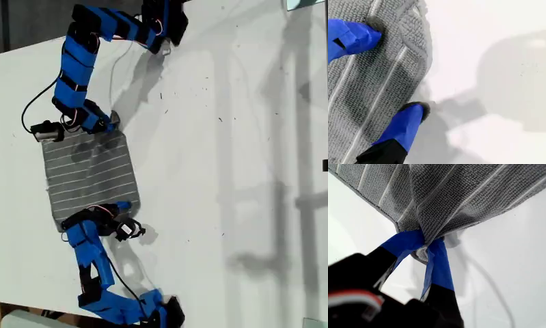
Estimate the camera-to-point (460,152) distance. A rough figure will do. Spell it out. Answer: Seven inches
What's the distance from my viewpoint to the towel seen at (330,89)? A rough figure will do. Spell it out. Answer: Seven inches
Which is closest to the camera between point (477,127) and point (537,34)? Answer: Point (537,34)
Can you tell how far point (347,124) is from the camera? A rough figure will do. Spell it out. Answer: Seven inches
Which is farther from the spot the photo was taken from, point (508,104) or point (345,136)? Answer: Point (345,136)
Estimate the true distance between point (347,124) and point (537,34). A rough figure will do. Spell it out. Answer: Six inches
